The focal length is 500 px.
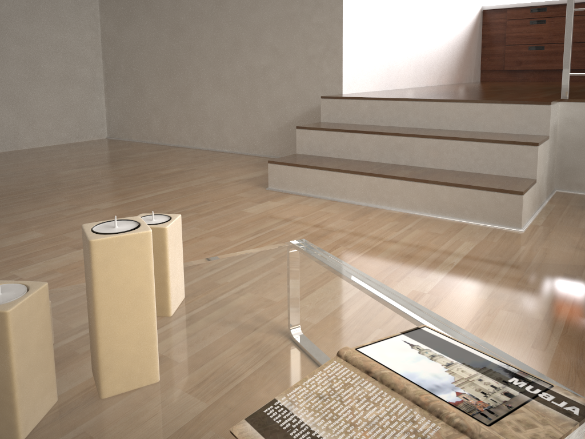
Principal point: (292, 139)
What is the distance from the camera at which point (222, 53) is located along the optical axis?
3.65 meters

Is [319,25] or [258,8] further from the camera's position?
[258,8]

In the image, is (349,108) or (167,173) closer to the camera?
(349,108)

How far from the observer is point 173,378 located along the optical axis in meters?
0.59

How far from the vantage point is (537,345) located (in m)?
1.10

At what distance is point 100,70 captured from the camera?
451 centimetres

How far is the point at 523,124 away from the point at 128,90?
10.6ft

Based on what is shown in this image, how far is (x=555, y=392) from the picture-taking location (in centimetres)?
50

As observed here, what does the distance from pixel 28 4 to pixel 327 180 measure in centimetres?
305

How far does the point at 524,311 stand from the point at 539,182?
1.00 m

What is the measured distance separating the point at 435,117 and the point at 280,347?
80.5 inches

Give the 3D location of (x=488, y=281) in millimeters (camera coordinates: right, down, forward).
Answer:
(559, 406, 1430)

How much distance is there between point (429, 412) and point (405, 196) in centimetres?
171

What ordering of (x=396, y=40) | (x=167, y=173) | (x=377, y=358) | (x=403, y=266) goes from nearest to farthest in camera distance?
1. (x=377, y=358)
2. (x=403, y=266)
3. (x=167, y=173)
4. (x=396, y=40)

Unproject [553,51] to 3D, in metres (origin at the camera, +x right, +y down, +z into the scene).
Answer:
(2.62, -0.89, 5.03)

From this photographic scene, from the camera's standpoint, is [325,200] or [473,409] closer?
[473,409]

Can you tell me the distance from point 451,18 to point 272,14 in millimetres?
2044

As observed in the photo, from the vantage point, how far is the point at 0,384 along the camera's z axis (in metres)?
0.48

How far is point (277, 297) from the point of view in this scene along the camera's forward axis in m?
0.79

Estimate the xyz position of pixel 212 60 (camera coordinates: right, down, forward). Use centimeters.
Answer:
(-59, -58, 372)

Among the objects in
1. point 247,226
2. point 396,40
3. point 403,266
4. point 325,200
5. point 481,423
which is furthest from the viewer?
point 396,40

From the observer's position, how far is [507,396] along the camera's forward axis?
481 mm

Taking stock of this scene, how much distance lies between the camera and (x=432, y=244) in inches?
68.3
